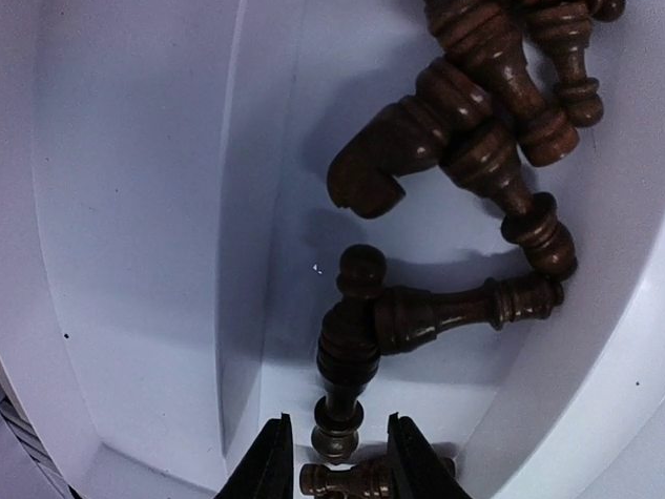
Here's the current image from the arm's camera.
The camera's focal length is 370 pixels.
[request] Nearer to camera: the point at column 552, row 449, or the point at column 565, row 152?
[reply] Of the point at column 565, row 152 and the point at column 552, row 449, the one nearer the lens is the point at column 565, row 152.
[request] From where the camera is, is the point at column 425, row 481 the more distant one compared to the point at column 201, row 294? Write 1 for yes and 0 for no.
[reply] 0
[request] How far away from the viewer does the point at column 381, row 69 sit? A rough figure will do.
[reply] The z-distance from the camera to the point at column 381, row 69 is 0.08 metres.
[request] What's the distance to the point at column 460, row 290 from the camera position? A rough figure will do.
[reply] The photo places the point at column 460, row 290 at a depth of 0.09 metres.
